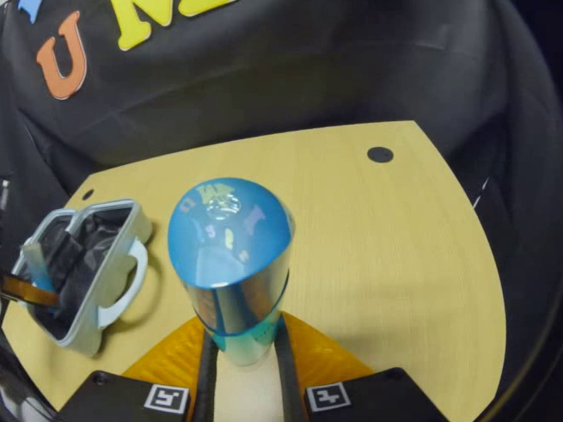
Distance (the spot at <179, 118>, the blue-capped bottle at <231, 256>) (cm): 77
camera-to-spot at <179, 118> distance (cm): 72
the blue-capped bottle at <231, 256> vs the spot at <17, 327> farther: spot at <17, 327>
